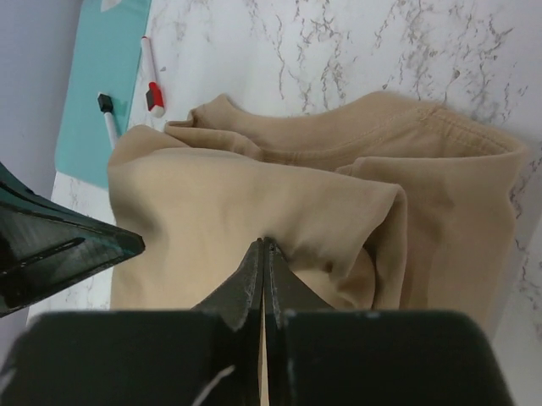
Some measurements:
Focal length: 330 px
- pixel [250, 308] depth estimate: 7.8 centimeters.
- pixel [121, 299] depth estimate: 25.6 centimeters.
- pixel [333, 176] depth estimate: 14.5 centimeters.
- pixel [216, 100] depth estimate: 28.3 centimeters.
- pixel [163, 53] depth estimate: 36.2 centimeters.
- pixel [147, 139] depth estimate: 23.1 centimeters.
